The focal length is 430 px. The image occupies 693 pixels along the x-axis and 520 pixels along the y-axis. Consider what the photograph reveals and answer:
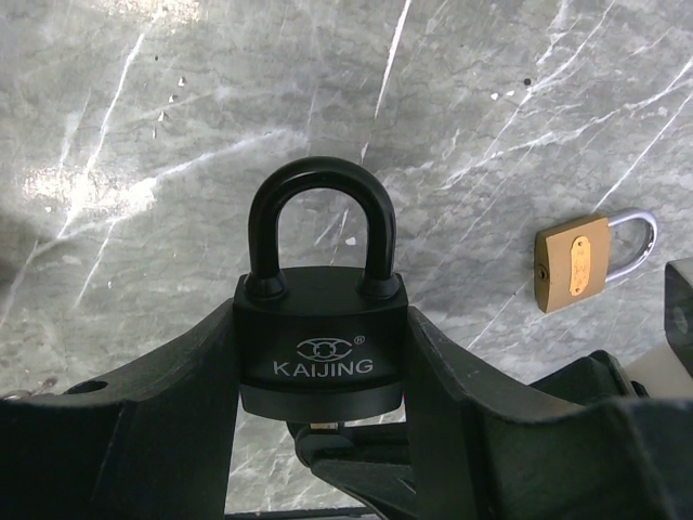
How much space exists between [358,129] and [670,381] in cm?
18.4

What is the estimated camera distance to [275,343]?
0.411 ft

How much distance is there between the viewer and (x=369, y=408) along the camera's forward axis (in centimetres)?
13.3

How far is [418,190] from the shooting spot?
0.265m

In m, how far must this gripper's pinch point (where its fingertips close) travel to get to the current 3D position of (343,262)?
0.125

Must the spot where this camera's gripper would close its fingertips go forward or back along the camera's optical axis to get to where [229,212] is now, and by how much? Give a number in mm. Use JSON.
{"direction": "forward", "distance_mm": 91}

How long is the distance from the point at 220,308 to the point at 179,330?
15.1 cm

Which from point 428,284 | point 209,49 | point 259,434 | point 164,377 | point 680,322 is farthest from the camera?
point 259,434

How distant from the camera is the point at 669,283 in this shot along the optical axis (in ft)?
0.493

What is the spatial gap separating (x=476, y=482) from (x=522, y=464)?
0.016 m

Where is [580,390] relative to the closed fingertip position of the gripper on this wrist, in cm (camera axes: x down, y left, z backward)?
(3.0, -9.5, -0.9)

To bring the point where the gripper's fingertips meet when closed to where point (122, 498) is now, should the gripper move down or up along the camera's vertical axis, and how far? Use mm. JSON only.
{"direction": "down", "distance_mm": 20}

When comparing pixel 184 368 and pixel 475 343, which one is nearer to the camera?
pixel 184 368

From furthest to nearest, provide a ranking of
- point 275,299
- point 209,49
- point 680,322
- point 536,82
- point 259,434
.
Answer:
point 259,434, point 536,82, point 209,49, point 680,322, point 275,299

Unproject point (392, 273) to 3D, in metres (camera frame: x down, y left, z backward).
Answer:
(0.003, -0.015, -0.134)

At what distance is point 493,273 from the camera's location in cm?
31.0

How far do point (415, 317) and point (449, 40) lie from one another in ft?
0.575

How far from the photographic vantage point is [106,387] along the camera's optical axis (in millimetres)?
75

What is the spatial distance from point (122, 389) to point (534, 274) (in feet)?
1.006

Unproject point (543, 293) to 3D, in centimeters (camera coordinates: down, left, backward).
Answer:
(2.3, -14.9, -31.7)

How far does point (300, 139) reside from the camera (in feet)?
0.763

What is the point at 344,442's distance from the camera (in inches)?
6.99

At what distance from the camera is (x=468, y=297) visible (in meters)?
0.313

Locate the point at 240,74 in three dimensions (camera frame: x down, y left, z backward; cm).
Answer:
(-9.4, 5.2, -21.1)

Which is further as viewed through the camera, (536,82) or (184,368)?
(536,82)

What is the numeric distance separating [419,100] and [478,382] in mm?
197

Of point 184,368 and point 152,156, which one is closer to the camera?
point 184,368
